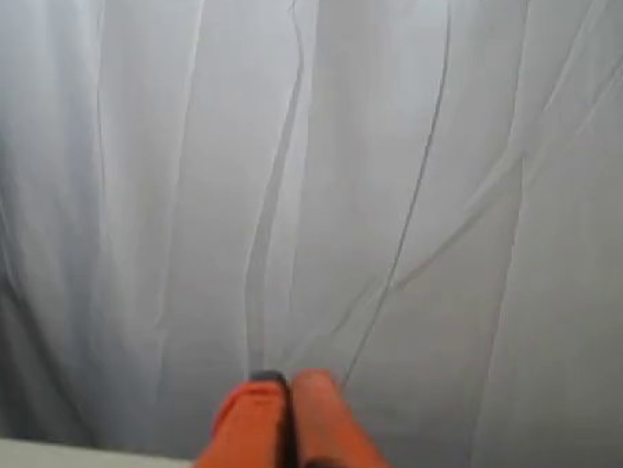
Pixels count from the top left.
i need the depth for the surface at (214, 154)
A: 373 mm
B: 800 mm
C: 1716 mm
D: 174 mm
B: 800 mm

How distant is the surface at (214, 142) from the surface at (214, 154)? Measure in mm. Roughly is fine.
15 mm

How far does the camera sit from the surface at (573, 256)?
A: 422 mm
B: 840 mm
B: 840 mm

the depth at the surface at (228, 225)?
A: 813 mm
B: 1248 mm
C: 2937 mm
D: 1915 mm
A: 813 mm

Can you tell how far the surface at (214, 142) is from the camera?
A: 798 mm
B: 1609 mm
A: 798 mm

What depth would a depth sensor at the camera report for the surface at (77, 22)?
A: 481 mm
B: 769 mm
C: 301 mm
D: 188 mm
B: 769 mm

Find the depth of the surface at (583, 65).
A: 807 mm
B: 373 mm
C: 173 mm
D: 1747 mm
A: 807 mm

